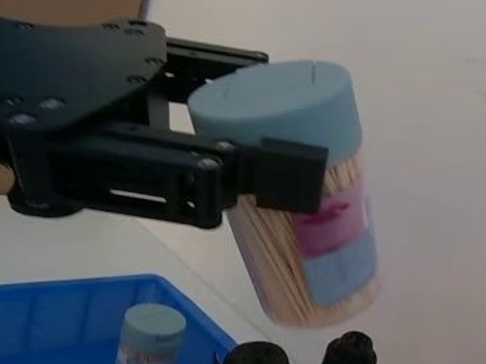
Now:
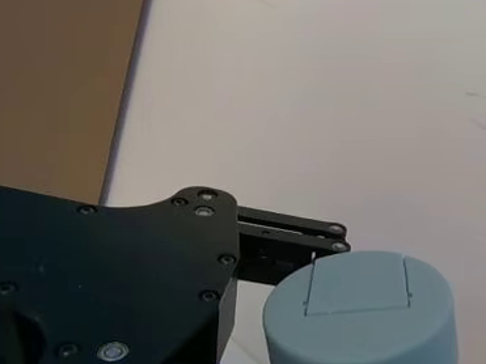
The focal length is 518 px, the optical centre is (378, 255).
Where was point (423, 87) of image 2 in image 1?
[421, 54]
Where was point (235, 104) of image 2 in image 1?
hidden
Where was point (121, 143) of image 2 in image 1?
hidden
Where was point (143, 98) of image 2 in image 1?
hidden
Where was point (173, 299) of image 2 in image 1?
moved
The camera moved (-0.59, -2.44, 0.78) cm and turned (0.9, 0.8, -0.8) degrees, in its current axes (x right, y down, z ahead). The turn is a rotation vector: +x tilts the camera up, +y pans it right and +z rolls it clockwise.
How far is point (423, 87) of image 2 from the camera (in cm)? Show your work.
In image 1: (421, 54)
Lens distortion: small
With the camera's turn undone = (421, 54) rotated by (-0.9, -0.8, 0.8) degrees = (416, 64)
Shift in y = 64 - 87 = -23 px
Pixels from centre = 64 - 255 = -191 px
Depth = (focal length * move down - pixels from centre * move ahead) / shift = (518 * (-2.44) - (-191) * 0.78) / (-23) = (-1263.92 - (-148.98)) / (-23) = -1114.94 / (-23) = 48.5 cm
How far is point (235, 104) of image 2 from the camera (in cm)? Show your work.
In image 1: hidden, so can't triangulate
Depth: about 63.5 cm
